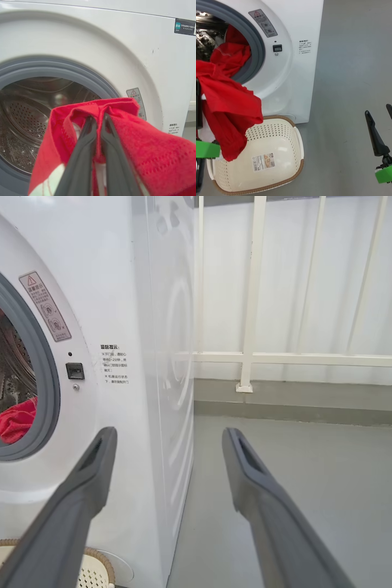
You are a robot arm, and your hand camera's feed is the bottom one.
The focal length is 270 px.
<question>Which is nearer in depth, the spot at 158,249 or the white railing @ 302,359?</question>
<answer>the spot at 158,249</answer>
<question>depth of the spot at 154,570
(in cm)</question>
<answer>~43.0 centimetres</answer>
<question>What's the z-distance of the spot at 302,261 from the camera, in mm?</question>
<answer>~970 millimetres</answer>
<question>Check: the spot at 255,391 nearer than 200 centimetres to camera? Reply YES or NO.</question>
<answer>YES</answer>
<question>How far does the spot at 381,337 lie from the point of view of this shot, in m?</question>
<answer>~1.058 metres</answer>
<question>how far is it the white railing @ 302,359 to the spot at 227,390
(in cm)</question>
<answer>~30.2 centimetres</answer>
